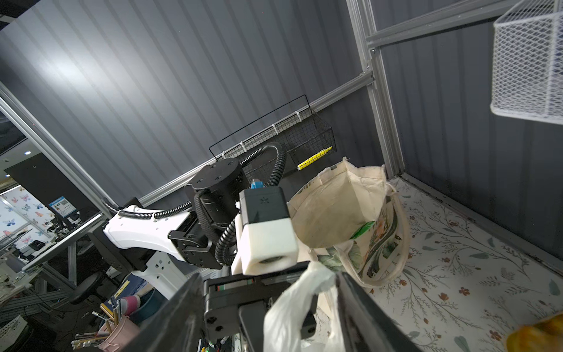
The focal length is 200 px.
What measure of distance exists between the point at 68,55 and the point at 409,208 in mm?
1092

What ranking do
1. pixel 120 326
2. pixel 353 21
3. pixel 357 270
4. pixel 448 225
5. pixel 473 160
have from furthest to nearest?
pixel 120 326
pixel 353 21
pixel 448 225
pixel 473 160
pixel 357 270

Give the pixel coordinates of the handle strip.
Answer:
(292,311)

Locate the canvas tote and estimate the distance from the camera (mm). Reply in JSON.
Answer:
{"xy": [341, 207], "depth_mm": 592}

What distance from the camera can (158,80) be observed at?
599 millimetres

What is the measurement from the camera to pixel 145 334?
6.0 cm

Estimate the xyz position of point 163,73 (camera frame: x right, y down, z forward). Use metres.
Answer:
(-0.325, -0.276, 0.593)

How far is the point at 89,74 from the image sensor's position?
0.572 meters

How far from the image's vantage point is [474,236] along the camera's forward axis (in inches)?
18.91

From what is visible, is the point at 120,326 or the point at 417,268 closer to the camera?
the point at 417,268

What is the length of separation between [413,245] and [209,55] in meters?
0.769

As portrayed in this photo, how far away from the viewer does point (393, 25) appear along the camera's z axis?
19.79 inches

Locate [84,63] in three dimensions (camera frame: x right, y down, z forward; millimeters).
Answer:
(-532, -289, 561)

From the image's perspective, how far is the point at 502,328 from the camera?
0.350m

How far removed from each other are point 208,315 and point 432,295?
0.514 m

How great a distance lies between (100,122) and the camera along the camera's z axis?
621 mm

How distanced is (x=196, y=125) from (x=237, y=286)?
591 mm

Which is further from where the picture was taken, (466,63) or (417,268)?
(417,268)

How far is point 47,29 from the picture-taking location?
20.70 inches
